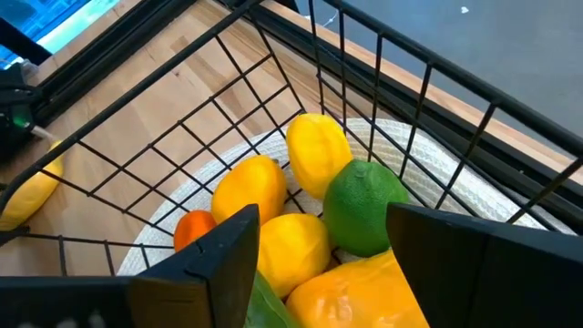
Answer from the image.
Suppose someone rolled the yellow banana directly at the green lime. Would it head toward the left or right of the photo?
Answer:
right
If you cut the photo vertically between the cucumber and the green lime, would the green lime be on the right-hand piece?
Answer:
yes
Scanning the image column by column from left to right, which do you reach first, the yellow banana or the cucumber?
Answer:
the yellow banana
Stretching a string straight from the camera to each, which of the green lime or the yellow banana needs less string?
Answer:
the green lime
If the photo were rotated 90 degrees clockwise, which would be further right: the yellow banana or the cucumber?
Answer:
the yellow banana
